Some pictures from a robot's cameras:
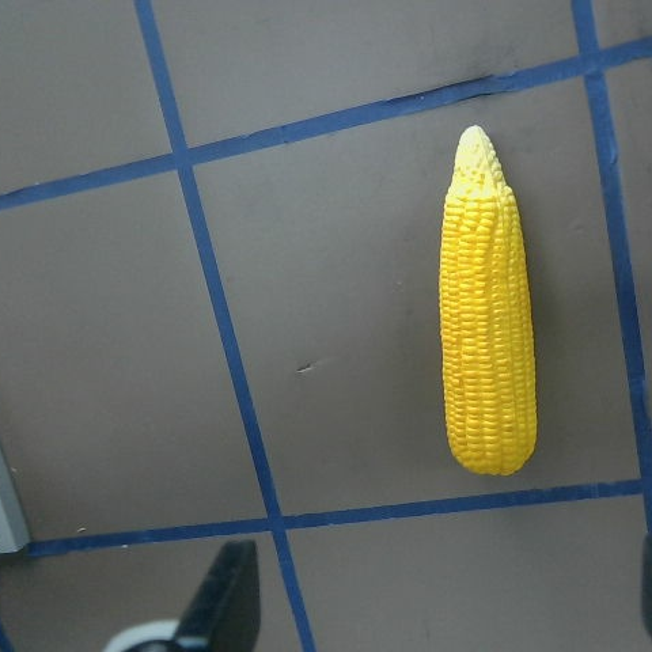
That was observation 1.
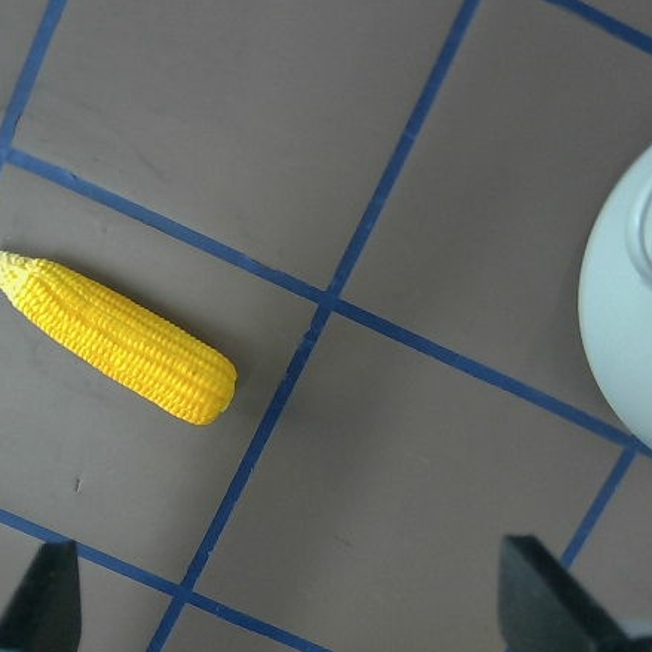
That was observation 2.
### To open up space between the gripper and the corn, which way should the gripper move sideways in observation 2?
Right.

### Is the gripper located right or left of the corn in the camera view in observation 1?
Left.

